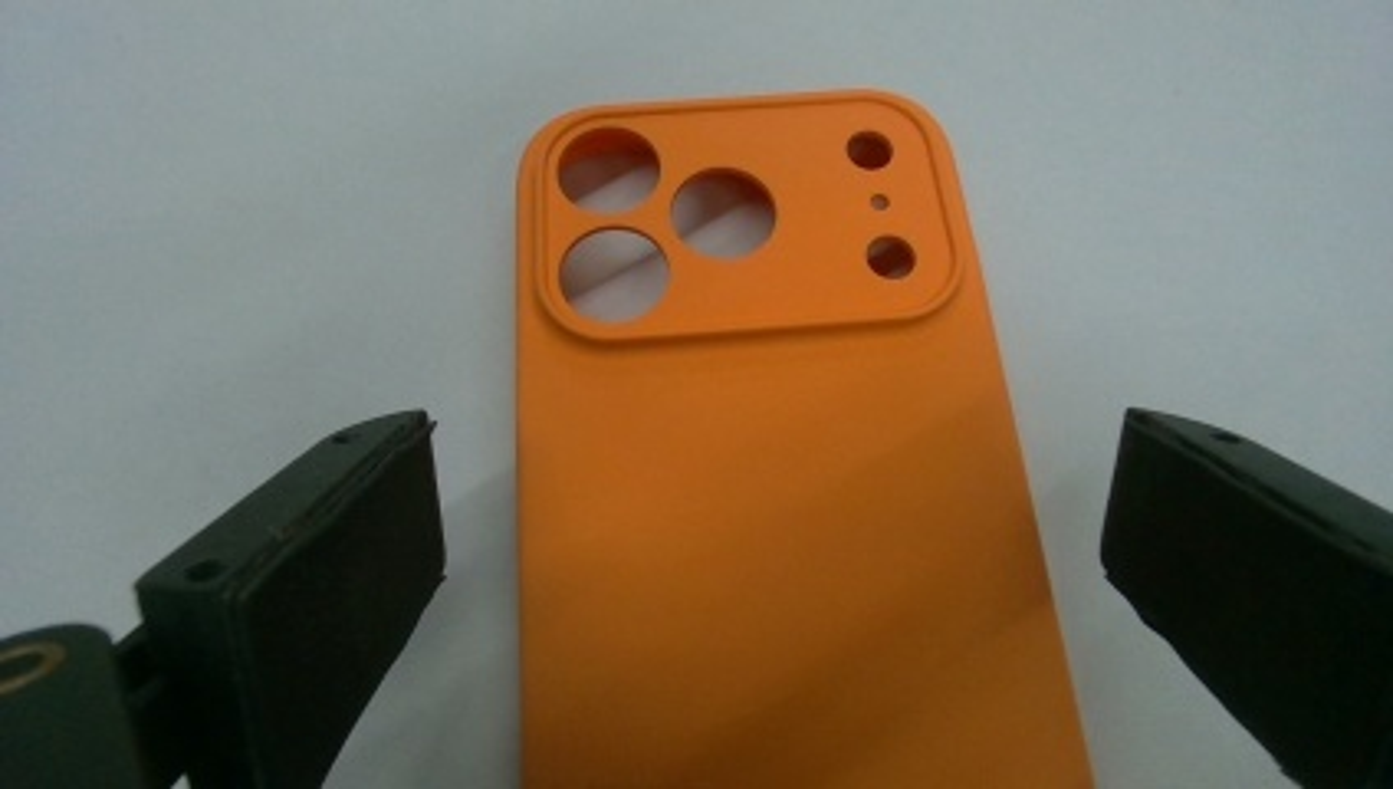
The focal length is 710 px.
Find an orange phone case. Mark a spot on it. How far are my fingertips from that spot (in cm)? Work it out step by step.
Where the fingertips would meet: pixel (761, 435), depth ≈ 11.2 cm
Orange phone case: pixel (790, 629), depth ≈ 9.6 cm
Ahead = object depth - fingertip depth = 9.6 - 11.2 = -1.6 cm
Right of the fingertips ≈ 0.2 cm
Down from the fingertips ≈ 2.5 cm
Straight-line distance = √(ahead² + right² + down²) = √((-1.6)² + 0.2² + 2.5²) = 3.0 cm
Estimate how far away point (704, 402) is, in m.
0.105
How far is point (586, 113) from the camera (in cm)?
11.9
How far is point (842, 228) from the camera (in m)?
0.113
